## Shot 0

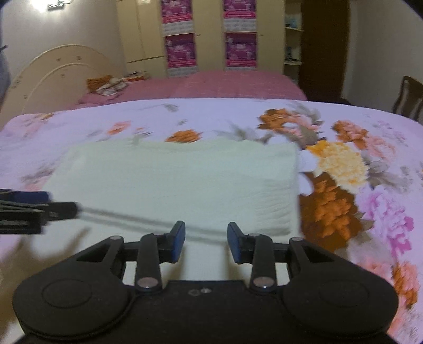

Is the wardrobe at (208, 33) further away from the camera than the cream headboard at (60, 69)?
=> yep
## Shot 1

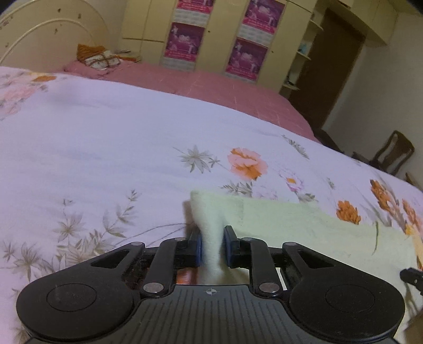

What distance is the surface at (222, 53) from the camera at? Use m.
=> 1.90 m
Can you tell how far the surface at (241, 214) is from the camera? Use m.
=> 0.18 m
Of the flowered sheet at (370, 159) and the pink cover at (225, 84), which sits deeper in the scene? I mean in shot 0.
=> the pink cover
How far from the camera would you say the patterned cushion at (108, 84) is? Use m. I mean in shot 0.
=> 1.63 m
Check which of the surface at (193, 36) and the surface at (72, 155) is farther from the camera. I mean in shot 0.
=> the surface at (193, 36)
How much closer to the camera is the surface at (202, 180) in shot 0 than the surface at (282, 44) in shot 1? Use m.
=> 1.53 m
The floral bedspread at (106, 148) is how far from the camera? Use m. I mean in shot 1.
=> 0.19 m
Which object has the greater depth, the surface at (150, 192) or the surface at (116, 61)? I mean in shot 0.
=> the surface at (116, 61)
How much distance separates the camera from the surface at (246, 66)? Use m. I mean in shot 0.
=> 2.12 m
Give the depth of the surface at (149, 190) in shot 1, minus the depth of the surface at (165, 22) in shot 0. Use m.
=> -1.63 m
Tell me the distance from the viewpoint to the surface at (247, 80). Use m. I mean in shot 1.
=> 2.13 m
